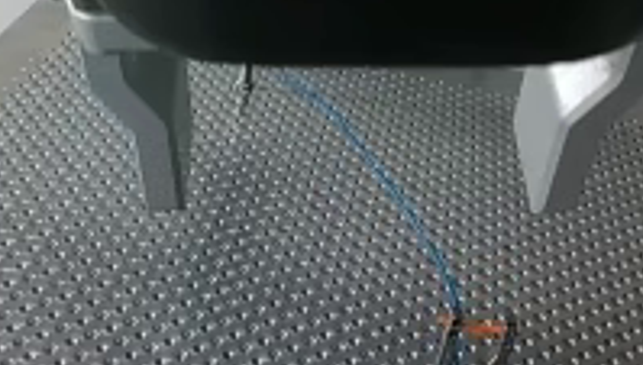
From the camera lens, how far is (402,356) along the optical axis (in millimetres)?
673

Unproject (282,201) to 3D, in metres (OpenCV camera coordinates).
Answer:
(-0.032, 0.016, 0.803)

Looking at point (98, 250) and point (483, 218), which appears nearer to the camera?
point (98, 250)

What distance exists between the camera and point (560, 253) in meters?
0.80

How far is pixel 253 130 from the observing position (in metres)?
0.89

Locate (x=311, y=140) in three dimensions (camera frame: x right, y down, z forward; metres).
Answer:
(-0.009, -0.038, 0.892)

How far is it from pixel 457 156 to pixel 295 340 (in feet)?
1.00

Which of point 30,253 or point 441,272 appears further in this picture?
point 441,272

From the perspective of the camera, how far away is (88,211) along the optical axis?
2.465ft

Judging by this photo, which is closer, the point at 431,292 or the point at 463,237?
the point at 431,292

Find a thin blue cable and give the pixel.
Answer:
(424, 237)

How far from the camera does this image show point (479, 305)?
732mm

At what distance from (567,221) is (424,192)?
4.80 inches

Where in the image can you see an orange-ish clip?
(470,327)

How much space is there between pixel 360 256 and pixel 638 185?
0.31m

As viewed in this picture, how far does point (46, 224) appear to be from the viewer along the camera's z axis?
73.1 centimetres

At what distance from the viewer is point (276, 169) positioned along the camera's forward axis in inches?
33.14

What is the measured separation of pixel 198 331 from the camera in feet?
2.17

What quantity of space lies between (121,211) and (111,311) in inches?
4.49
